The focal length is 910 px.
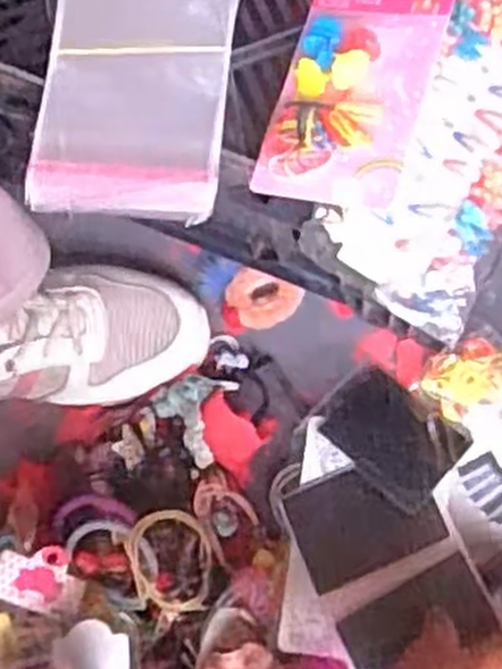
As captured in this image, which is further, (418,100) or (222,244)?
(222,244)

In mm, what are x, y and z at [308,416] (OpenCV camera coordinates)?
(39, 52, 604)

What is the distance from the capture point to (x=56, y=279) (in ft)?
1.990

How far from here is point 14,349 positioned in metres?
0.568

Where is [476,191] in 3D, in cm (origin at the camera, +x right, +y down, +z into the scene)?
(10.9, -6.9, 42.5)

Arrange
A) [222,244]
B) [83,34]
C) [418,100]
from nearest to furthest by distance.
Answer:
1. [418,100]
2. [83,34]
3. [222,244]

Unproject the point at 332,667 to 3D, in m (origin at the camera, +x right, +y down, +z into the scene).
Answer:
(0.049, 0.191, 0.552)

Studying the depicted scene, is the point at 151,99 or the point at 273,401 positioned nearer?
the point at 151,99

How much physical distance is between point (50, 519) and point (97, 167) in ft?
0.807

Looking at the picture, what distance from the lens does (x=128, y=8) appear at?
47.8cm

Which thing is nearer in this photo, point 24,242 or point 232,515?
point 24,242

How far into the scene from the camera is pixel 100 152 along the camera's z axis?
464 mm

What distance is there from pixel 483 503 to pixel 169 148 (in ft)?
1.009

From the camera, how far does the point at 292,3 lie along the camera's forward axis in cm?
48.8

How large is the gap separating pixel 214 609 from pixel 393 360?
194 mm

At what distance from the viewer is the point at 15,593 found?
0.554 m

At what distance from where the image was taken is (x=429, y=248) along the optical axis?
42.8 cm

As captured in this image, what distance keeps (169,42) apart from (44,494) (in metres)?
0.304

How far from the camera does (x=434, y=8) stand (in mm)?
442

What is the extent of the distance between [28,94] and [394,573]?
35.1 cm

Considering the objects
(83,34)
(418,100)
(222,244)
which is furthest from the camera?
(222,244)

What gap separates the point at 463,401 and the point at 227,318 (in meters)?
0.168

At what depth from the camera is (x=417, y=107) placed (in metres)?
0.427
